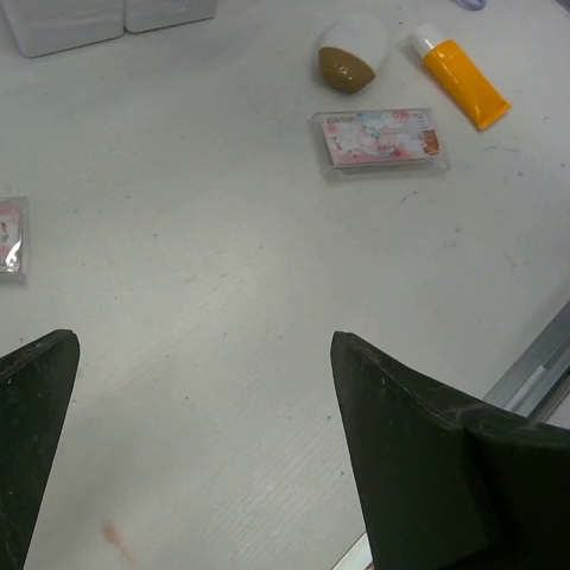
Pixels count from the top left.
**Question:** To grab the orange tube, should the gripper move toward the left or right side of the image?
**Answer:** Right

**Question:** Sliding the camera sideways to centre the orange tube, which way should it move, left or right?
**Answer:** Right

